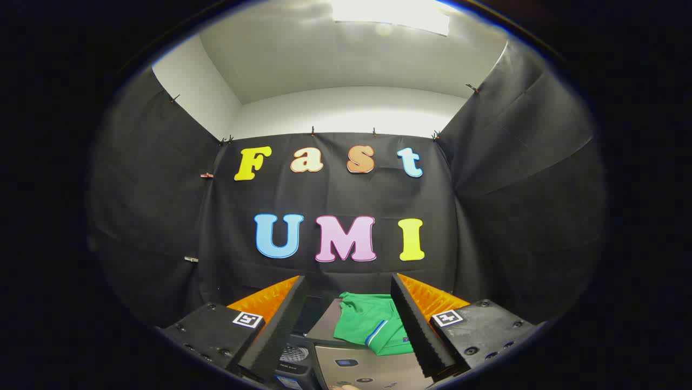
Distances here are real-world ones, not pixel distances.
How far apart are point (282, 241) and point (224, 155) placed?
102.0 cm

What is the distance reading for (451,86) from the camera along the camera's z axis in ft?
6.035

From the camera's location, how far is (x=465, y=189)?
977mm

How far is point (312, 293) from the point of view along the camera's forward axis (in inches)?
34.27

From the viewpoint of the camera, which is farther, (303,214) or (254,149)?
(254,149)

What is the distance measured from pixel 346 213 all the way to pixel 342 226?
0.098 metres

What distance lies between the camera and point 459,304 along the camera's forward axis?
0.078m

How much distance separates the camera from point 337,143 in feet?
4.146

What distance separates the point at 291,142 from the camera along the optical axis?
1.253 meters

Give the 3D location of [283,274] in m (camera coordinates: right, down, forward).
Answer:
(-0.393, 0.483, 0.901)

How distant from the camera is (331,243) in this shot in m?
0.993

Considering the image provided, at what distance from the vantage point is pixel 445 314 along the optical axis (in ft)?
0.215

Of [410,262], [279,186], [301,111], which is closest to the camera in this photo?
[410,262]

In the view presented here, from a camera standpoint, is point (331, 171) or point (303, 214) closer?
point (303, 214)

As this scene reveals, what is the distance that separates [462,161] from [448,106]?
1603 millimetres

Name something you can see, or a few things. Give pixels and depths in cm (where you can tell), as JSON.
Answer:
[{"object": "black cloth wall", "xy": [335, 200], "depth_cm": 109.3}, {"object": "washing machine", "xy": [367, 368]}, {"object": "green garment", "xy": [373, 325]}]

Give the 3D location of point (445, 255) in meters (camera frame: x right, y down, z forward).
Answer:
(0.593, 0.380, 0.942)

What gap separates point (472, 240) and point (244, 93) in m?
3.325
